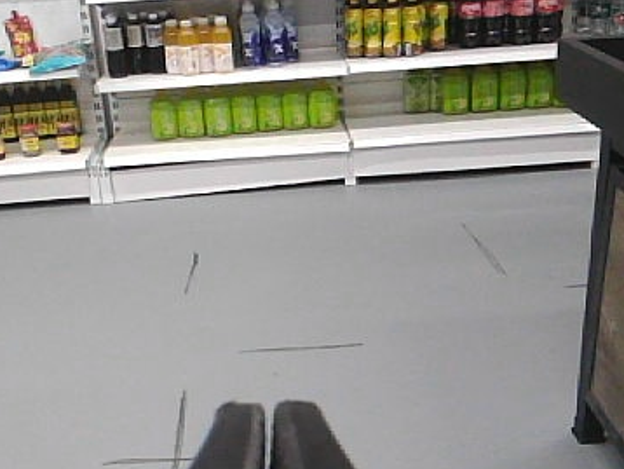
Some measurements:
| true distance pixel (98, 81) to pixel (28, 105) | 0.31 meters |
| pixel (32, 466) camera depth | 1.64 meters |
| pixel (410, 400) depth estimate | 1.81 meters |
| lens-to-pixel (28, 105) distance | 3.15 meters |
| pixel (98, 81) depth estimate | 3.06 meters |
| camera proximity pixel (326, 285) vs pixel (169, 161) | pixel (326, 285) |
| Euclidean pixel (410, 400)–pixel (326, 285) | 0.60 meters |
